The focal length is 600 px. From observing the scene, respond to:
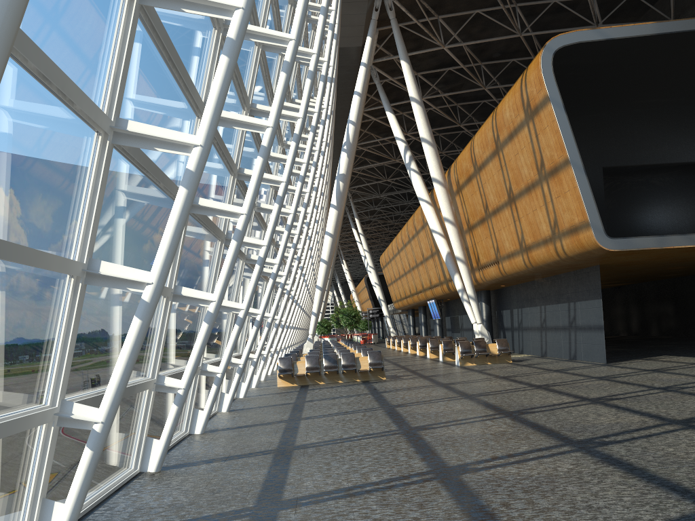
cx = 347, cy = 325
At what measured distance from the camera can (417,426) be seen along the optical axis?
30.4 feet

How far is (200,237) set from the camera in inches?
337

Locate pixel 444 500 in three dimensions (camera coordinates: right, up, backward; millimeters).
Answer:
(862, -1549, -5297)

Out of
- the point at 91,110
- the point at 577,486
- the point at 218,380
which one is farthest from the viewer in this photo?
the point at 218,380

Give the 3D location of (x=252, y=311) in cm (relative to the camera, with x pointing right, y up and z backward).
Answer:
(-203, 29, -1273)

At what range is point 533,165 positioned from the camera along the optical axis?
16.6m

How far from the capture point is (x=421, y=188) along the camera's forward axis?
2812cm

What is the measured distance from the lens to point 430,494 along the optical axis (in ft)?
18.1

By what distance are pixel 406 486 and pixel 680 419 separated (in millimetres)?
4810

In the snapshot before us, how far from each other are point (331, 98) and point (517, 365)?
34.0 ft

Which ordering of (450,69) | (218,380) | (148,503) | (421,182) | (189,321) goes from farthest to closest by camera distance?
(450,69), (421,182), (218,380), (189,321), (148,503)

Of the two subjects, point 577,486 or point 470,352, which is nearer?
point 577,486

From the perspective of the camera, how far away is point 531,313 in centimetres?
2451

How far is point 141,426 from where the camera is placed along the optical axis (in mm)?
7255

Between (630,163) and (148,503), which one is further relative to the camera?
(630,163)

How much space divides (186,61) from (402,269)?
37.7 metres

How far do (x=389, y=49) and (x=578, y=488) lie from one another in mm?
32468

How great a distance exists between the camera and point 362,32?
25300 mm

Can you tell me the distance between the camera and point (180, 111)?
21.5 feet

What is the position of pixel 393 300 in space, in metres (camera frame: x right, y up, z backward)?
(4.18, 2.21, -53.82)

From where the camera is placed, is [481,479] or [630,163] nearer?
[481,479]

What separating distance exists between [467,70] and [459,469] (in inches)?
1252

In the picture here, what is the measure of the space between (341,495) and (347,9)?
22.5 m
